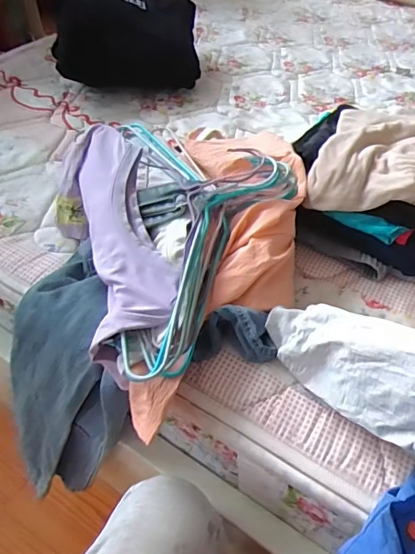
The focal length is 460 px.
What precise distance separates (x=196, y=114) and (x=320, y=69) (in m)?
0.373

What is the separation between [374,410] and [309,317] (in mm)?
114

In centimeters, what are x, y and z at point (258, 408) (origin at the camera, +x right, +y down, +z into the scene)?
(5.5, 13.9, 48.5)

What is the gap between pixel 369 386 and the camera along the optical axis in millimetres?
437

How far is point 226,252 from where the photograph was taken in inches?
21.75

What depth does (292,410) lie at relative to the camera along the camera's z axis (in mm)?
484

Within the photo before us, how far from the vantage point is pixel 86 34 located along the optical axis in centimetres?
83.3

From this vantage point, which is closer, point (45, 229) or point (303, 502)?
point (303, 502)

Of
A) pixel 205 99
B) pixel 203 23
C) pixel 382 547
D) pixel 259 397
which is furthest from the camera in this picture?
pixel 203 23

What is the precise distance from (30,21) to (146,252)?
0.857 metres

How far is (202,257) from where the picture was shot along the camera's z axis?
20.53 inches

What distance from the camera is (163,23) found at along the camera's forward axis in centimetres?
89.5

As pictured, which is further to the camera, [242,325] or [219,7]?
[219,7]

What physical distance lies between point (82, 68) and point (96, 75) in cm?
2.9

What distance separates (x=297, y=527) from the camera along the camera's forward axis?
0.499 meters

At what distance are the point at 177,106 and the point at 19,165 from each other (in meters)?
0.324

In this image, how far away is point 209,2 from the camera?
1.223 metres

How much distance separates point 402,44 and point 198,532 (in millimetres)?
1255

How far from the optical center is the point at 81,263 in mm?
569

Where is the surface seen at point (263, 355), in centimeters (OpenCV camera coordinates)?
(6.4, 8.8, 51.0)

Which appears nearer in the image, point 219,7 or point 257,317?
point 257,317

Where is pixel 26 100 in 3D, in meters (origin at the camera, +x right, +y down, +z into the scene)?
(-0.304, -0.297, 0.804)

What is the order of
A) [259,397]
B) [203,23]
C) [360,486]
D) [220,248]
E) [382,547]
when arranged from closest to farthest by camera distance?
[382,547] → [360,486] → [259,397] → [220,248] → [203,23]
